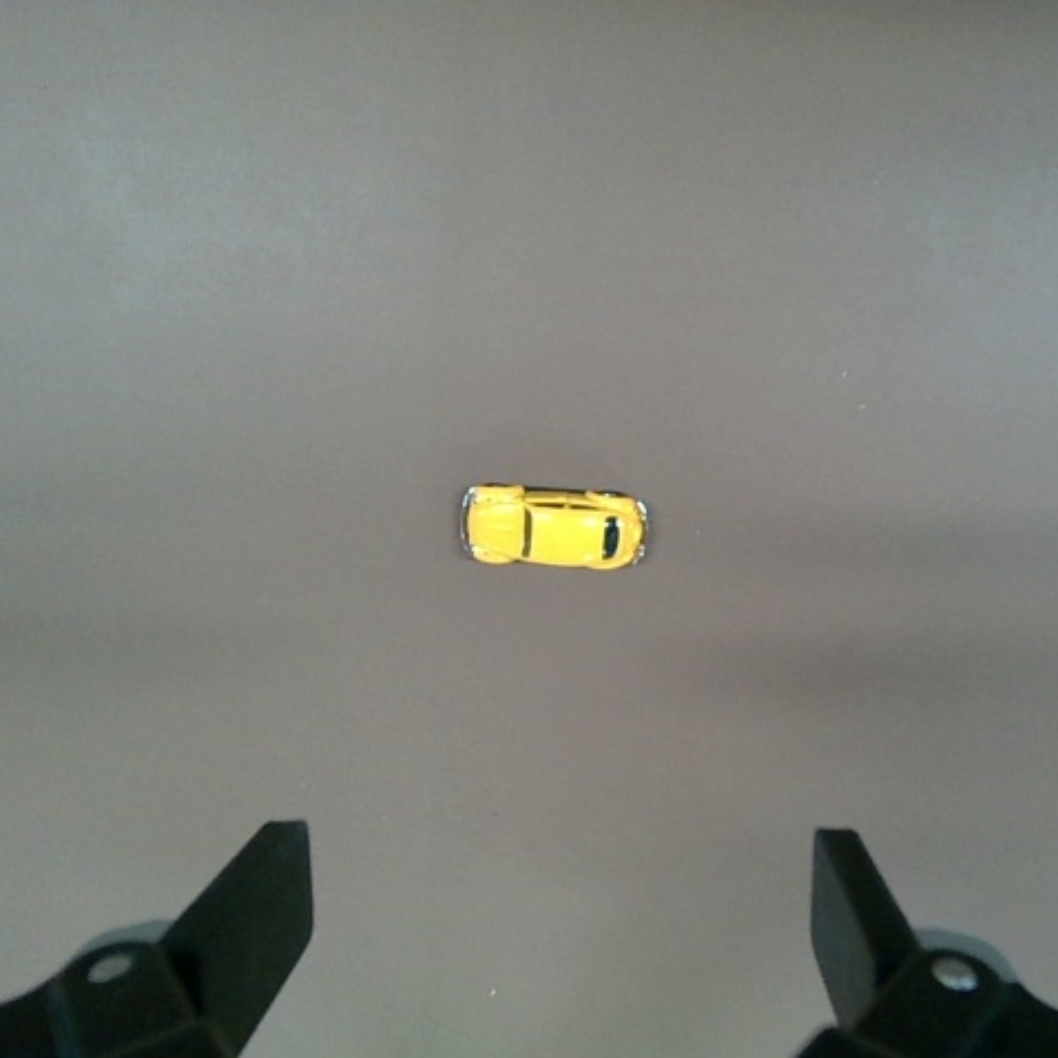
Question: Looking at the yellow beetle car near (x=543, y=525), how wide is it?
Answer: 0.04 m

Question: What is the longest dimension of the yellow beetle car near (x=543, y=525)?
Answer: 0.11 m

